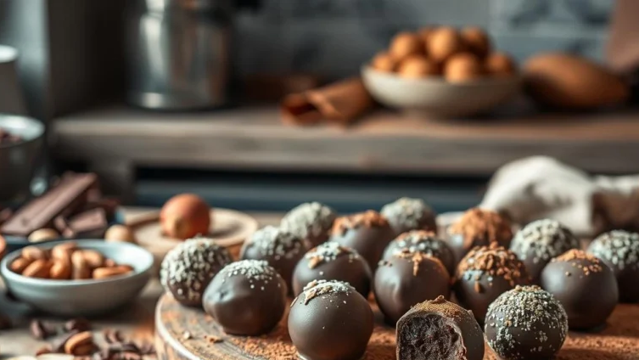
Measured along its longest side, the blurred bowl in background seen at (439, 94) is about 125 millimetres.
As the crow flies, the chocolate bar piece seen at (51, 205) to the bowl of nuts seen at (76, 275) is 105 millimetres.
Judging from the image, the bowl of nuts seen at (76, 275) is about 81 millimetres long.
